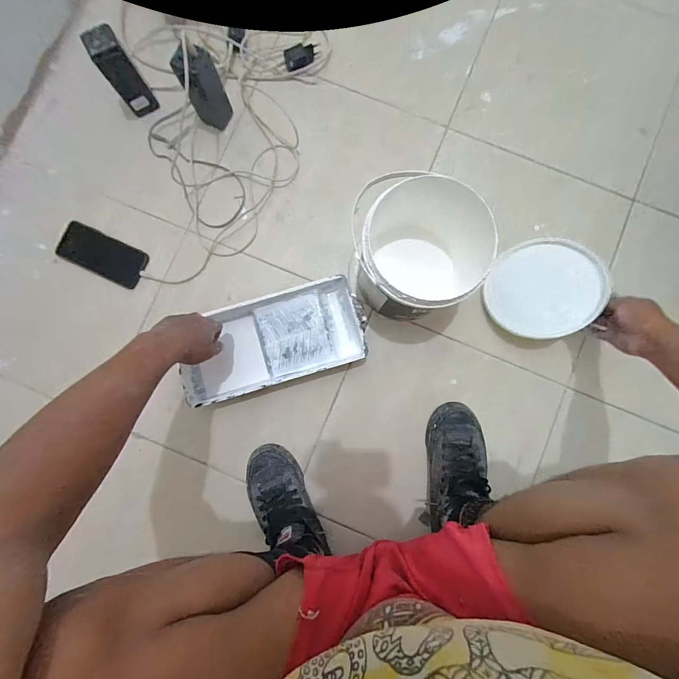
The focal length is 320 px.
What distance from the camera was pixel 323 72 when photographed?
0.66 meters

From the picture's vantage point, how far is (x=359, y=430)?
61.3 cm

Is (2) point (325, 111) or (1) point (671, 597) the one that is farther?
(2) point (325, 111)

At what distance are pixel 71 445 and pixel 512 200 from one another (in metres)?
0.78

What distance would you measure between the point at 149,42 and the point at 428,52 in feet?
1.85

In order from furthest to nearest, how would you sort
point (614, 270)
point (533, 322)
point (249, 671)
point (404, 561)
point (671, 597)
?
point (614, 270), point (533, 322), point (404, 561), point (249, 671), point (671, 597)

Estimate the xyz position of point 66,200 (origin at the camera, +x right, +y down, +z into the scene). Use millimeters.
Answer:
(-543, -275, 630)

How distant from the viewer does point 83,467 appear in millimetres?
255

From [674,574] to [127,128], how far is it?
3.286ft

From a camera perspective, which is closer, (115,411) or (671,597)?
(671,597)

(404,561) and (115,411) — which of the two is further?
(404,561)

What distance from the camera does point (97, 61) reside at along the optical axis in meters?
0.52

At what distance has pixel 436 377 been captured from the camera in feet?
2.03

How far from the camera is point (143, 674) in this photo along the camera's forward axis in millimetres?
190

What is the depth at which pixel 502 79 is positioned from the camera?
0.67 meters

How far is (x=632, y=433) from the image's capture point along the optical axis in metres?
0.60

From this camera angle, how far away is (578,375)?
2.009 ft

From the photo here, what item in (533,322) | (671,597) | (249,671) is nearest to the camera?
(671,597)

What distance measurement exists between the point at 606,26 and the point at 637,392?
769mm

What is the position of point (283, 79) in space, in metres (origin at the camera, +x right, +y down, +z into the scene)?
(-0.117, -0.541, 0.658)

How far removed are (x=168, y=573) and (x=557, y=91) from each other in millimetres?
1037

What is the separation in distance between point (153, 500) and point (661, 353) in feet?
2.77

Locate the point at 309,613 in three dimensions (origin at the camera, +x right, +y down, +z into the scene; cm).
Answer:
(-2.8, 25.3, 29.2)
